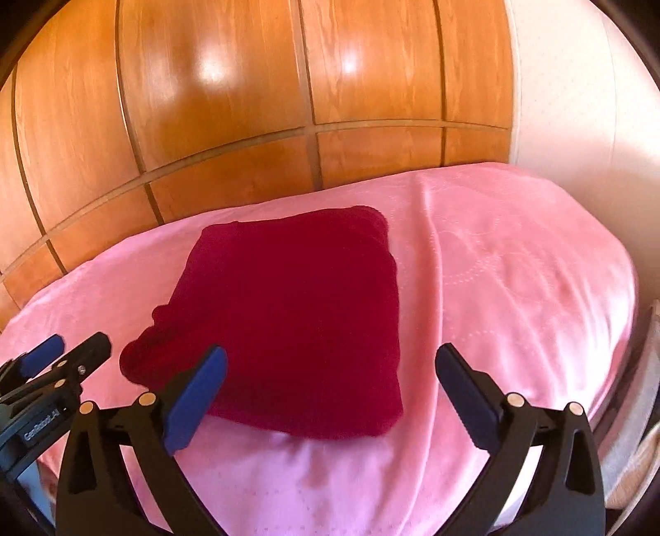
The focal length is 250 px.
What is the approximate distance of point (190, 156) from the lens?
0.381m

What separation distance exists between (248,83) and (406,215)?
1.177ft

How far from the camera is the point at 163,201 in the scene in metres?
0.408

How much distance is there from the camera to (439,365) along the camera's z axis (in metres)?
0.098

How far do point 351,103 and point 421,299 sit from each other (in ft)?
1.347

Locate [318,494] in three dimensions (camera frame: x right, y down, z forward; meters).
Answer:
(-0.006, 0.122, 0.103)

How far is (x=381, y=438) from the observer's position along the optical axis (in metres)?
0.127

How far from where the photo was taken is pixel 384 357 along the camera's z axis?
0.152m

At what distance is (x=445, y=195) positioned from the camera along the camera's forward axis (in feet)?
1.213

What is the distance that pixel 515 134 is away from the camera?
20.49 inches

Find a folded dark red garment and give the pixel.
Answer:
[297,317]

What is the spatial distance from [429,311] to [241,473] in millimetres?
186

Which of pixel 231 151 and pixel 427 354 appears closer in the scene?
pixel 427 354

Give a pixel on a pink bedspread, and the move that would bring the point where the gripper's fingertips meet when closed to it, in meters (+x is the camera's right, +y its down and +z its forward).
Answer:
(515, 288), offset (0.184, -0.024, 0.075)

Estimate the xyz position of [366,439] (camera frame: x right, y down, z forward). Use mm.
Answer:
(22, 98, 128)

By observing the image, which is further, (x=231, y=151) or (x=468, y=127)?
(x=468, y=127)

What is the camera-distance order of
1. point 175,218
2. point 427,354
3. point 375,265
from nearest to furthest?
point 427,354 → point 375,265 → point 175,218

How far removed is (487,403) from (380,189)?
40.0 cm

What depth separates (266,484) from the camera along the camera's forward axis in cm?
10.8

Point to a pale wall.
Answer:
(578,103)
